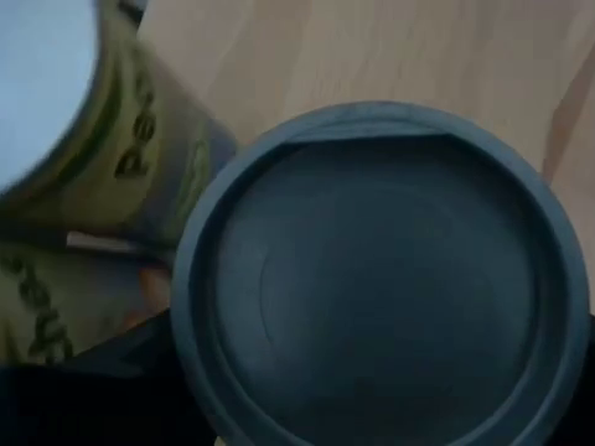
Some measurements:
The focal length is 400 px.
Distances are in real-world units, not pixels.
How far is it from point (431,356) over to point (71,259)? Roughly is fine. Tell me briefly. Somewhere around 10 cm.
Check which of point (558,60) and point (431,356) is farther from the camera. Answer in a sentence. Point (558,60) is more distant.
Taking depth into account, what's the distance between point (341,279) and point (275,60)? Roughly is fine. Answer in a sentence. That's roughly 14 cm.
Range to point (389,201)? Roughly is fine. Tell me briefly. Depth: 7 cm.
i need the depth for point (341,279)
Roughly is fine. Tell me briefly. Approximately 7 cm.
